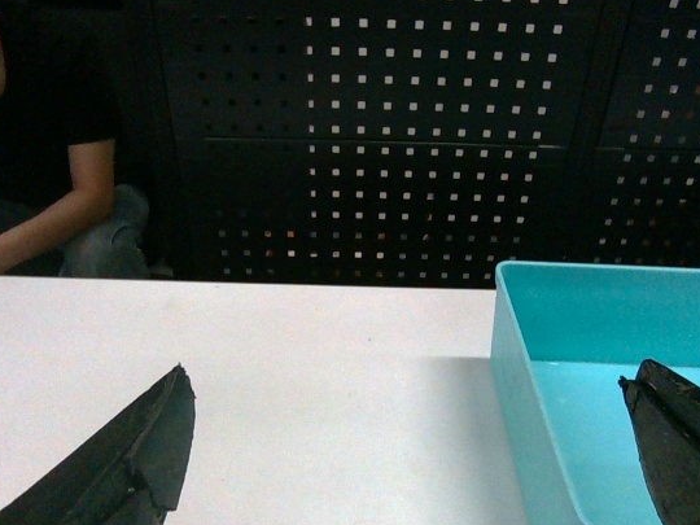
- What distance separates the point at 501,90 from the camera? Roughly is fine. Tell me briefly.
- Its depth is about 0.73 metres.
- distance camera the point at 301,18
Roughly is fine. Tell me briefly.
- Somewhere near 0.69 metres.
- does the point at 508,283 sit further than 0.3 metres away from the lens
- yes
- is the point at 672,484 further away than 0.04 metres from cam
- yes
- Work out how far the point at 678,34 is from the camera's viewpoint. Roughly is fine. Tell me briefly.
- Around 0.68 metres.
